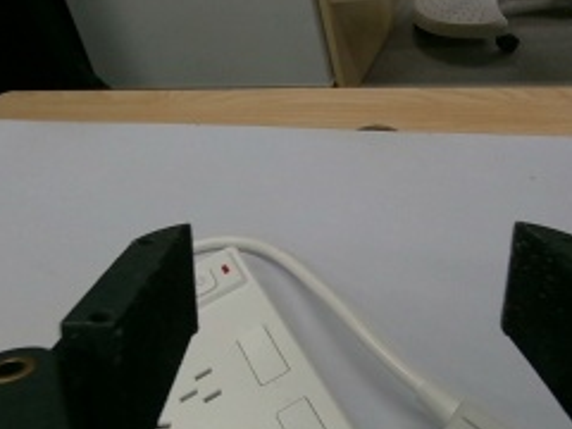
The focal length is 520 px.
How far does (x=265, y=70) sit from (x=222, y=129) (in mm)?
1240

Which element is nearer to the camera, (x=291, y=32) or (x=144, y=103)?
(x=144, y=103)

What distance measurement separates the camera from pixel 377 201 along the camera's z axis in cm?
32.2

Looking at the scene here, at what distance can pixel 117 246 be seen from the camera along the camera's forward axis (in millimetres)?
352

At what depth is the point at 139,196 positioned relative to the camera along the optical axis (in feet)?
1.284

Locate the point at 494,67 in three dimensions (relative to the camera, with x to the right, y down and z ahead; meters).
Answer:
(0.656, -0.460, 1.606)

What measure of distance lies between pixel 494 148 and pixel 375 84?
142.9 cm

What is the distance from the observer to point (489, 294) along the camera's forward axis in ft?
0.816

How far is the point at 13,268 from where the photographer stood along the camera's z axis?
1.192ft

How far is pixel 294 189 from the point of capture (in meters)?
0.351

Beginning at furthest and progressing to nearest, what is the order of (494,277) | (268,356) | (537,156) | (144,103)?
(144,103), (537,156), (494,277), (268,356)

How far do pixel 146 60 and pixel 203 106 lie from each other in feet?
4.356

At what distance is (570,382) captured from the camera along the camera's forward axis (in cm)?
8.1

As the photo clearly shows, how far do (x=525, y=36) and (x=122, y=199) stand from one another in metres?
1.701

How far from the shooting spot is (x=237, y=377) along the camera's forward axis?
22.0 cm

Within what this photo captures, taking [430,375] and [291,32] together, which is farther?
[291,32]

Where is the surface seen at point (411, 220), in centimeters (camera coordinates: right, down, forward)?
(7.3, 0.4, 30.1)

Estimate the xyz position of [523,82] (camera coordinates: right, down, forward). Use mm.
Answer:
(703, -391, 1508)

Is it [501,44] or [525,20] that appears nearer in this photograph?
[501,44]

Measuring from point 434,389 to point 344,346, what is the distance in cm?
6.1

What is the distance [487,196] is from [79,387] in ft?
0.902

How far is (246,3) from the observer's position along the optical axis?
1496 millimetres

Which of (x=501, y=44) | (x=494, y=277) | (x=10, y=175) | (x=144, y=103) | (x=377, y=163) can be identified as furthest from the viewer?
(x=501, y=44)
